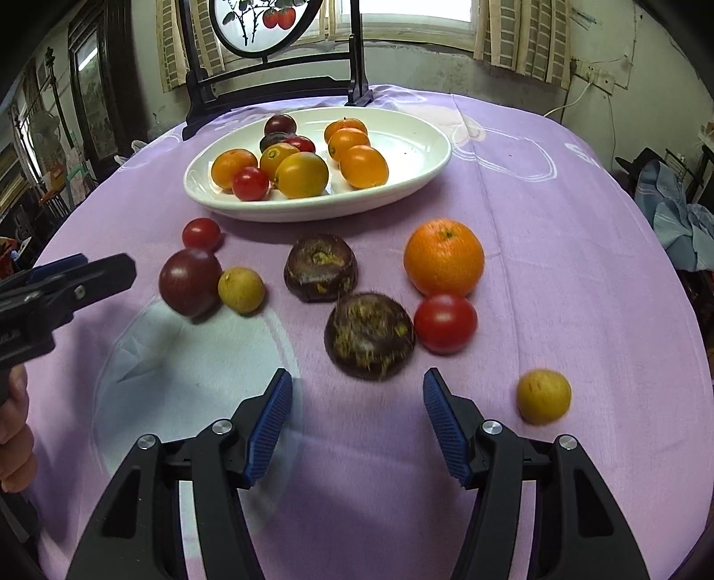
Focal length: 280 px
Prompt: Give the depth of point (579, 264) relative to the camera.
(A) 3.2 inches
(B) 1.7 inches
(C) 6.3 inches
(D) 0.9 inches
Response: (C) 6.3 inches

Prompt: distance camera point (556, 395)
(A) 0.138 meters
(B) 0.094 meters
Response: (B) 0.094 meters

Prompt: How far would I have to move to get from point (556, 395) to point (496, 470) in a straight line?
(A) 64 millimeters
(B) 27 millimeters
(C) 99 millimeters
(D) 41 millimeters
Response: (A) 64 millimeters

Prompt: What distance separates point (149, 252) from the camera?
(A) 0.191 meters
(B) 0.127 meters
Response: (A) 0.191 meters

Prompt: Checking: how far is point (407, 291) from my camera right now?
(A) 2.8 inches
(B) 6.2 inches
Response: (B) 6.2 inches

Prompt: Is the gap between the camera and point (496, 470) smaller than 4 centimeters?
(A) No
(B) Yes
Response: (A) No

